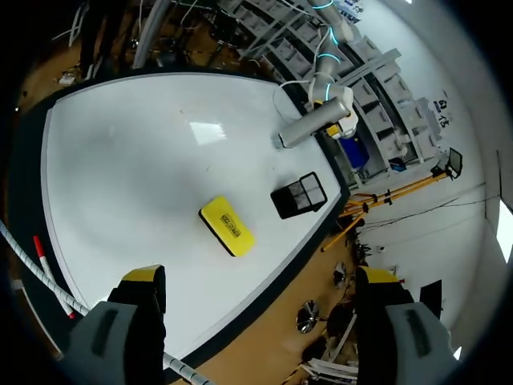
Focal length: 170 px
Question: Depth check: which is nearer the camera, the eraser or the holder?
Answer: eraser

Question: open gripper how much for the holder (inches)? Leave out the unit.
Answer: 2.7

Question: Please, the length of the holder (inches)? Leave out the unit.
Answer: 4.9

